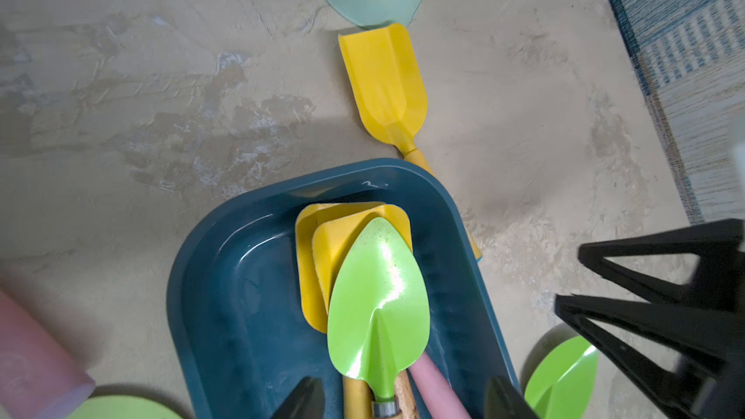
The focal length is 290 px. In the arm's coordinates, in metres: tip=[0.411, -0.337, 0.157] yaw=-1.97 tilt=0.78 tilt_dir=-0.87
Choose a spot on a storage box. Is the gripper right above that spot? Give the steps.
Storage box: at (245, 296)
Spot straight below the gripper: (343, 343)
Offset right in the picture: about -0.059 m
Offset up in the picture: about 0.026 m
Picture right, in the arm's axes = (cos(yaw), sin(yaw)) = (cos(-1.97), sin(-1.97)) = (-0.389, -0.921)
Picture up, in the arm's axes = (-sin(yaw), cos(yaw)) = (0.921, -0.389)
Move = offset right * picture right + offset up * picture up = -0.059 * (-0.389, -0.921) + 0.026 * (0.921, -0.389) = (0.047, 0.044) m
Goal = tip + move = (0.411, -0.337) + (0.047, 0.044) = (0.458, -0.293) m
Length of the move = sqrt(0.047^2 + 0.044^2) = 0.064 m
Lined up (within 0.02 m)? 0.064 >= 0.02, so no
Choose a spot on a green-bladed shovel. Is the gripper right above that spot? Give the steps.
Green-bladed shovel: at (379, 296)
Spot straight below the gripper: (343, 343)
Offset right in the picture: about 0.021 m
Offset up in the picture: about 0.026 m
Picture right, in the arm's axes = (cos(yaw), sin(yaw)) = (cos(-1.97), sin(-1.97)) = (-0.389, -0.921)
Picture up, in the arm's axes = (-sin(yaw), cos(yaw)) = (0.921, -0.389)
Move = offset right * picture right + offset up * picture up = 0.021 * (-0.389, -0.921) + 0.026 * (0.921, -0.389) = (0.016, -0.029) m
Goal = tip + move = (0.411, -0.337) + (0.016, -0.029) = (0.427, -0.366) m
Length of the move = sqrt(0.016^2 + (-0.029)^2) = 0.033 m
Lined up (within 0.02 m)? 0.033 >= 0.02, so no
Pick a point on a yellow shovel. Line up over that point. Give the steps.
Yellow shovel: at (386, 87)
Spot straight below the gripper: (343, 343)
Offset right in the picture: about 0.034 m
Offset up in the picture: about 0.187 m
Picture right, in the arm's axes = (cos(yaw), sin(yaw)) = (cos(-1.97), sin(-1.97)) = (-0.389, -0.921)
Picture up, in the arm's axes = (-sin(yaw), cos(yaw)) = (0.921, -0.389)
Move = offset right * picture right + offset up * picture up = 0.034 * (-0.389, -0.921) + 0.187 * (0.921, -0.389) = (0.159, -0.104) m
Goal = tip + move = (0.411, -0.337) + (0.159, -0.104) = (0.570, -0.441) m
Length of the move = sqrt(0.159^2 + (-0.104)^2) = 0.190 m
Lined up to begin with (within 0.02 m)? 0.190 >= 0.02, so no
